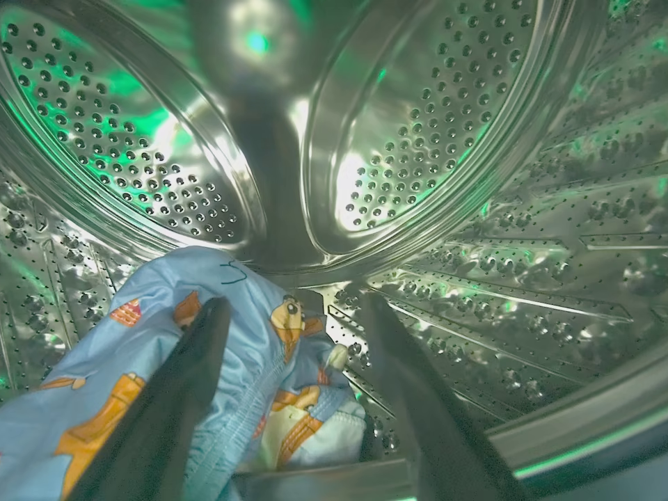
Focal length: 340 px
**Question:** So how far away from us is the spot at (x=423, y=231) in this picture?
**Answer:** 34.8cm

**Question:** So how far away from us is the spot at (x=352, y=270) in this picture?
**Answer:** 38.5cm

**Question:** So how far away from us is the spot at (x=425, y=227) in this picture?
**Answer:** 34.5cm

**Question:** So how far away from us is the spot at (x=320, y=256) in this picture?
**Answer:** 37.8cm

